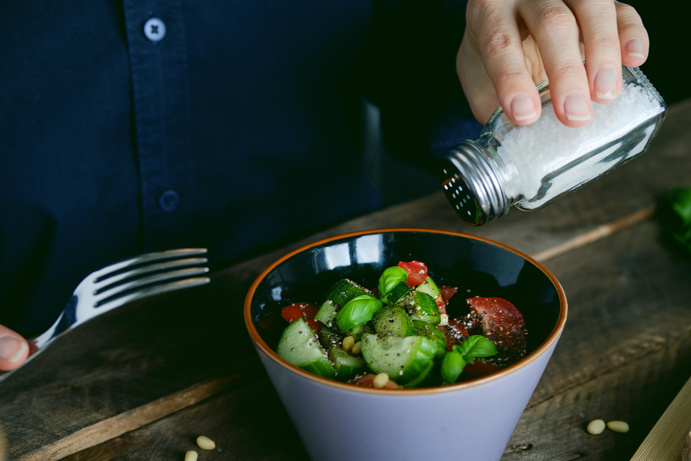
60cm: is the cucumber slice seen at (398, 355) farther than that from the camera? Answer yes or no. No.
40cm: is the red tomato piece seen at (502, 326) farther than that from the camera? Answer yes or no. No.
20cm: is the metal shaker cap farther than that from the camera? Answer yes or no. Yes.
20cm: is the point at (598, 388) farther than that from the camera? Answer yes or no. Yes.
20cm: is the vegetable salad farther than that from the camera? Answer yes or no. Yes.
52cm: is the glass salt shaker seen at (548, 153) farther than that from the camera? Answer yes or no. No.
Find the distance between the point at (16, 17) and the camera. I'd estimate 44cm.
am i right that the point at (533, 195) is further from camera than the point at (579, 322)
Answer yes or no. No.
